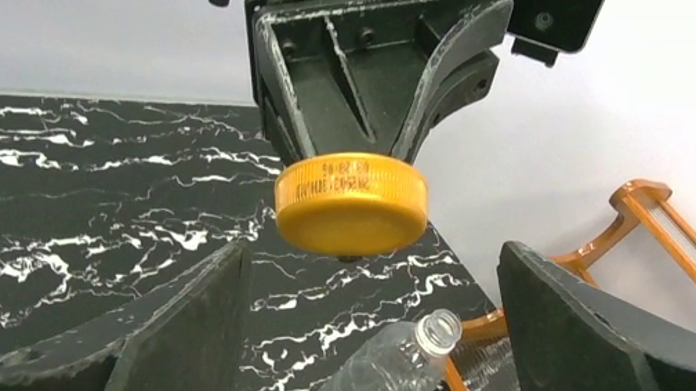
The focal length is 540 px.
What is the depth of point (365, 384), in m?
0.42
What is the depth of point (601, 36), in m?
0.69
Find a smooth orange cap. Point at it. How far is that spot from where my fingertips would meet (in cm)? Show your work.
Where the fingertips would meet: at (371, 252), depth: about 14.9 cm
Smooth orange cap: at (343, 203), depth: about 12.7 cm
Ahead = object depth - fingertip depth = 12.7 - 14.9 = -2.2 cm
Right of the fingertips: about -0.6 cm
Down from the fingertips: about -1.4 cm
Distance = sqrt(ahead^2 + right^2 + down^2) = sqrt((-2.2)^2 + (-0.6)^2 + (-1.4)^2) = 2.7 cm
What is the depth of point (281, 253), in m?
0.66
